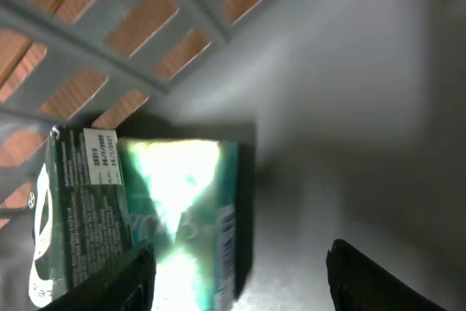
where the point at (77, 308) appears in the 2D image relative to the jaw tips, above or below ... below
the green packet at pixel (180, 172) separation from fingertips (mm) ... 41
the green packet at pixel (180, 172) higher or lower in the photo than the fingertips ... higher
